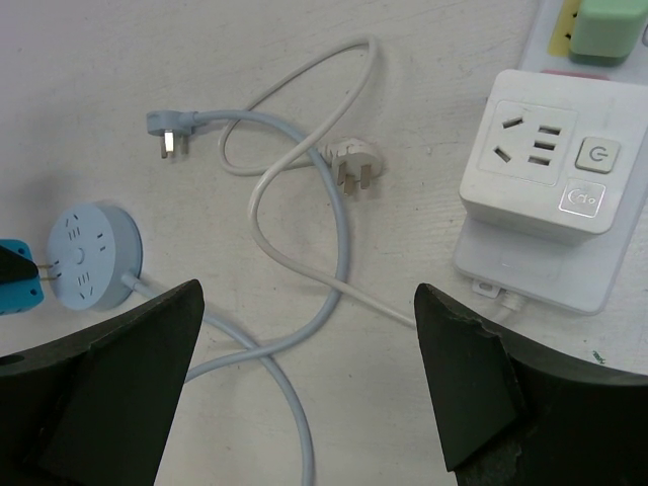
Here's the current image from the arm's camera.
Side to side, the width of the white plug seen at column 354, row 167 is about 1.3 in.
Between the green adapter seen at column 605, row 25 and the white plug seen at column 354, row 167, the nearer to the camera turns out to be the green adapter.
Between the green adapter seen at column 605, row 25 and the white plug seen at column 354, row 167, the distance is 5.8 in.
